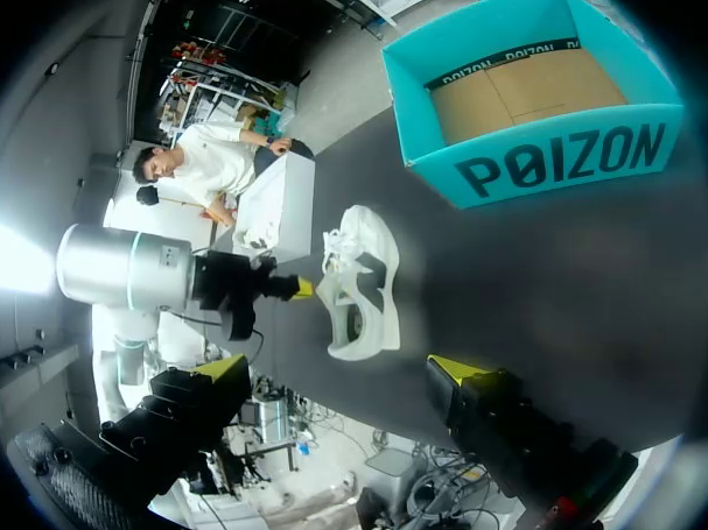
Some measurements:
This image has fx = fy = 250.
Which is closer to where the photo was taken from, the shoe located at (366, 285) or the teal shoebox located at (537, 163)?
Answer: teal shoebox
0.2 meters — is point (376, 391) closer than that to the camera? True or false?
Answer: false
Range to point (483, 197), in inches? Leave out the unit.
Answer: 12.3
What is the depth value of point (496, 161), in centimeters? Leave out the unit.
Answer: 22.4
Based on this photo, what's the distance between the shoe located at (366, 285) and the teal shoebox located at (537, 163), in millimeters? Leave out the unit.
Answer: 311
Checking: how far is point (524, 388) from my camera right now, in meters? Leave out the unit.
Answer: 0.252
